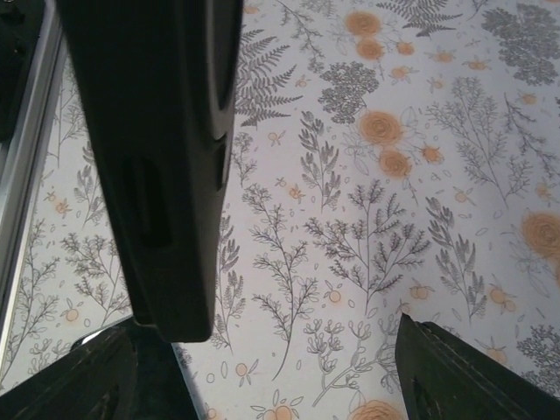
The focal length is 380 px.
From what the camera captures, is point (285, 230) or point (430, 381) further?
point (285, 230)

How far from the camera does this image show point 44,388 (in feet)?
0.201

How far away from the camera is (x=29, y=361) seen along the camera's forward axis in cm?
26.5

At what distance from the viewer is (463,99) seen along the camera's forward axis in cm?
39.0

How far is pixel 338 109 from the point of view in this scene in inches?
14.84

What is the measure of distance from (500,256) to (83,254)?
34.6cm

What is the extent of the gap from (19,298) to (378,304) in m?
0.281

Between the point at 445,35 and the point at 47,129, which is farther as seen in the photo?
the point at 445,35

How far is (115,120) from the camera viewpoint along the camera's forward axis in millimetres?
49

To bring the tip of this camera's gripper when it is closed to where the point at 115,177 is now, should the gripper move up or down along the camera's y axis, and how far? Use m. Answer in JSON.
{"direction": "up", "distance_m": 0.040}

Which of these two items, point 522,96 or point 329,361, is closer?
point 329,361

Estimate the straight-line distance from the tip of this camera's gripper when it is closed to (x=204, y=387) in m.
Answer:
0.200

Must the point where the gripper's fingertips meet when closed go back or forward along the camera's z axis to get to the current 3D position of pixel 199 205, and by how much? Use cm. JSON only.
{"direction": "back", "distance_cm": 3.3}

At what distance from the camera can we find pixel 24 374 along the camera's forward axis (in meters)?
0.261

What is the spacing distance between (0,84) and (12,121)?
0.044 m

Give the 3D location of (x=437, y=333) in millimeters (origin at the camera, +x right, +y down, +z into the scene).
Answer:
(35, 28, 86)

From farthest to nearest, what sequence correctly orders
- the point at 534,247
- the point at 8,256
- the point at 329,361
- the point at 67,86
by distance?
the point at 67,86
the point at 534,247
the point at 8,256
the point at 329,361

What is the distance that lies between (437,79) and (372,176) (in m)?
0.145

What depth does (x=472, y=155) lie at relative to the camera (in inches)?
14.20

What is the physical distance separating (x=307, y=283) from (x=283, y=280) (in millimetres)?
19

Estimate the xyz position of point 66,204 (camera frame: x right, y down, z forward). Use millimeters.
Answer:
(-187, -5, 319)

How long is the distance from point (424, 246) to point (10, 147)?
383mm

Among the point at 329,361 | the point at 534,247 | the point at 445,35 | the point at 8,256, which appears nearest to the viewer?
the point at 329,361

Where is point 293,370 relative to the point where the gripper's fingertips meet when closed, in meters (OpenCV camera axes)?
(0.011, 0.082, 0.177)

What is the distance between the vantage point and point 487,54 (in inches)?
16.51

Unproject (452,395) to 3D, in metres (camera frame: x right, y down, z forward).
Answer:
(0.035, 0.038, 0.077)

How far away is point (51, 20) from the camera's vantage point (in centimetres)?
40.6
